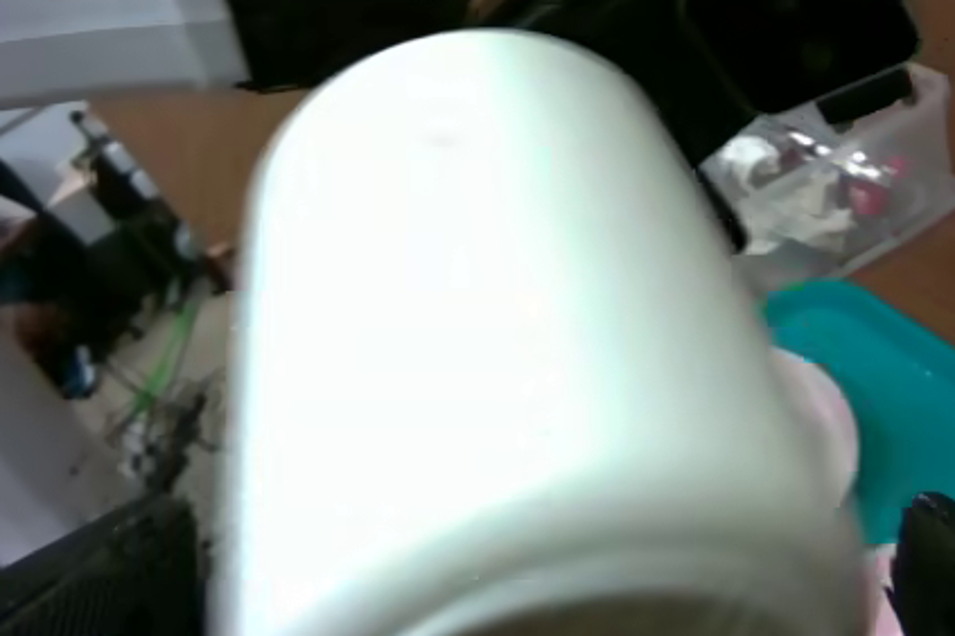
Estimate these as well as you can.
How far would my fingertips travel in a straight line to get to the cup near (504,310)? 4.0 cm
